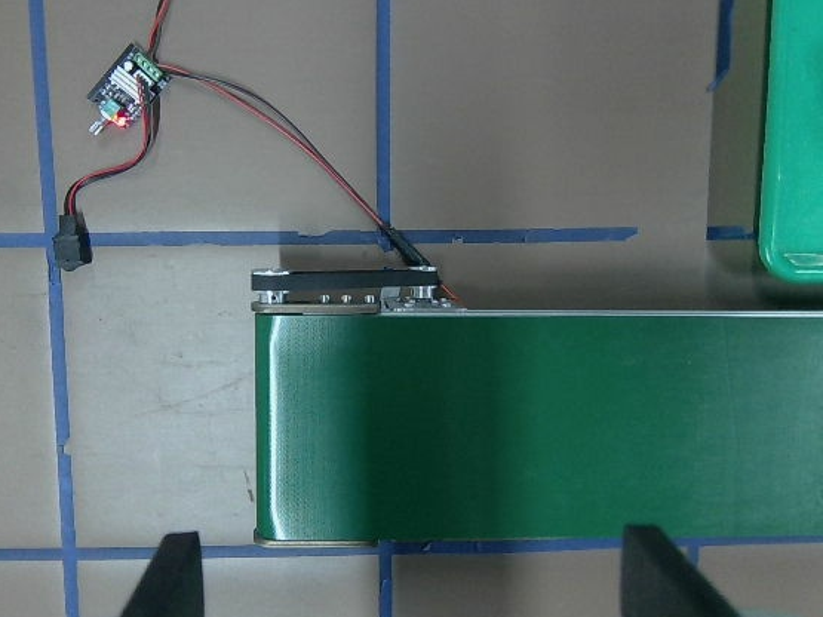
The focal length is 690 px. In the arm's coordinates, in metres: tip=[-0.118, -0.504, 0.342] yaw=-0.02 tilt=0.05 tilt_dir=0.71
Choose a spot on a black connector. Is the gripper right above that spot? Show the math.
Black connector: at (73, 243)
Where the gripper would land: (360, 354)
Gap right in the picture: about -0.196 m
Gap up in the picture: about 0.074 m
Picture right, in the arm's axes = (cos(yaw), sin(yaw)) = (cos(-0.02), sin(-0.02)) = (1.000, -0.020)
Picture up, in the arm's axes = (-sin(yaw), cos(yaw)) = (0.020, 1.000)
Move = gap right * picture right + gap up * picture up = -0.196 * (1.000, -0.020) + 0.074 * (0.020, 1.000) = (-0.195, 0.078) m
Target = tip + move = (-0.118, -0.504) + (-0.195, 0.078) = (-0.313, -0.426) m
Length of the move = sqrt((-0.195)^2 + 0.078^2) = 0.210 m
Lined up (within 0.02 m)? 0.210 >= 0.02, so no
